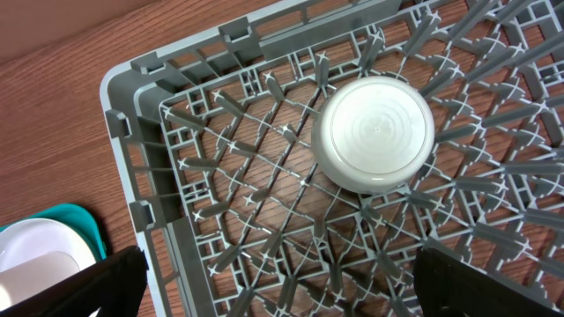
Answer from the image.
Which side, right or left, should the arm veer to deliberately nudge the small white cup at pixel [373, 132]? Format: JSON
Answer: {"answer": "right"}
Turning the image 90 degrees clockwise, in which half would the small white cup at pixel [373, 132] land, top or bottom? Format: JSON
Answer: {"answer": "bottom"}
